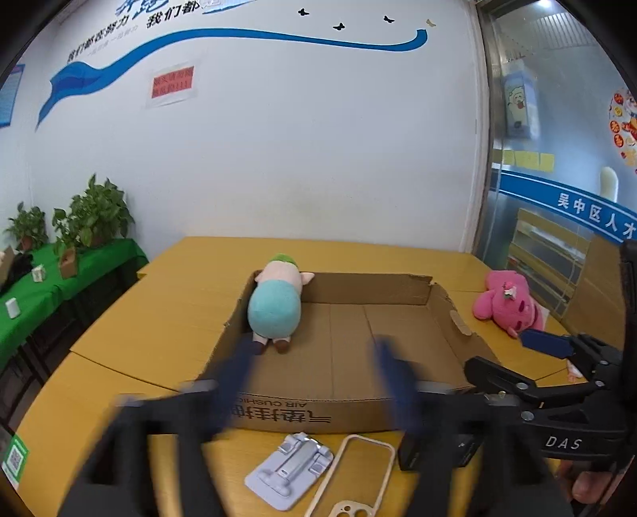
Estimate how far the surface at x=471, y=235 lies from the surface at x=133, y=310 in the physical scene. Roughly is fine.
1377 mm
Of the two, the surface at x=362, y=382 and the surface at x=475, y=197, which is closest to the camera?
the surface at x=362, y=382
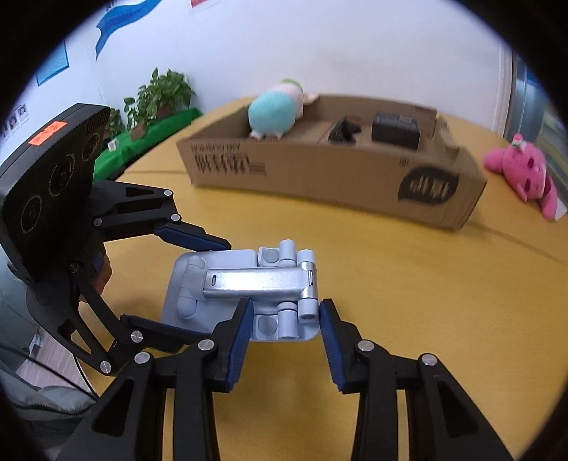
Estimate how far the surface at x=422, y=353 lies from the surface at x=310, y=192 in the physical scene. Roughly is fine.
253 mm
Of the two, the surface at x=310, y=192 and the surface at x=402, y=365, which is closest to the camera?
the surface at x=402, y=365
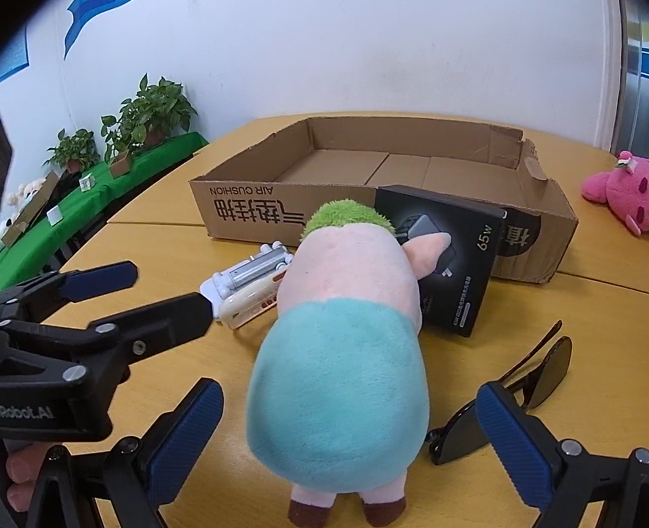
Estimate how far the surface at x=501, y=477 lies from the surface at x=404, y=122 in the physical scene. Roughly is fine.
576 mm
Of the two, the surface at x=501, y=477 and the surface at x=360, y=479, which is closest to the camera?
the surface at x=360, y=479
